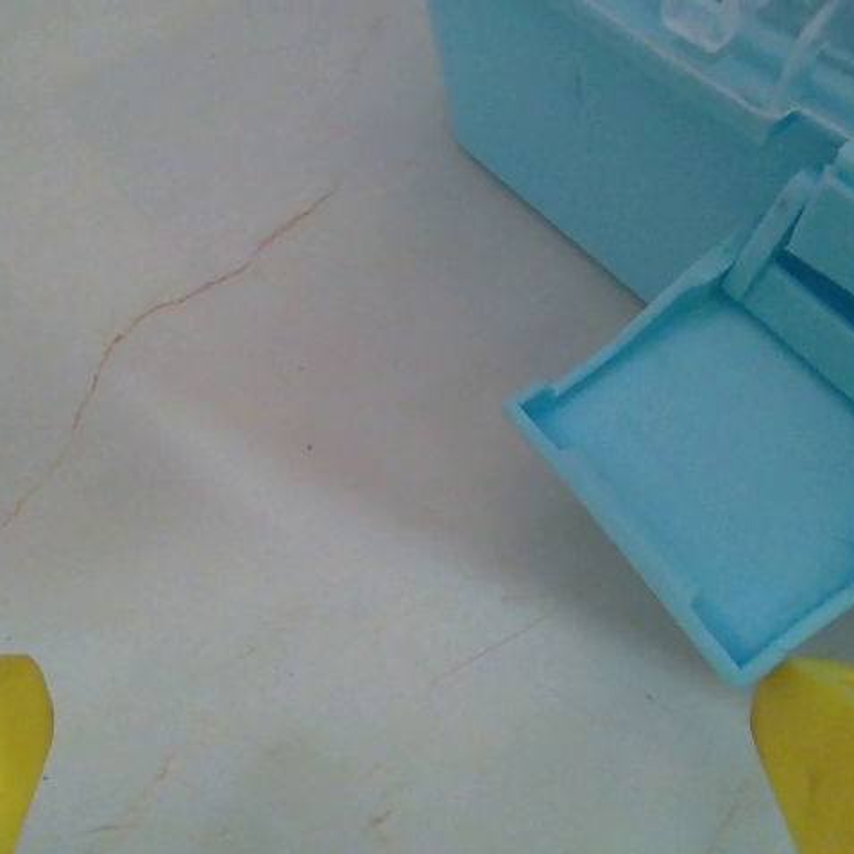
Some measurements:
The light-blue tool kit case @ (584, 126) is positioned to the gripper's right.
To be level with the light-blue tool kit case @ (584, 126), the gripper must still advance 7 cm.
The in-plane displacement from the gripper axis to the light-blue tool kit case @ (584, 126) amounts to 3 cm right and 7 cm up.
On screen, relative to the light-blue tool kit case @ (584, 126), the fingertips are lower.
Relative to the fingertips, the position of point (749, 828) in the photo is lower.
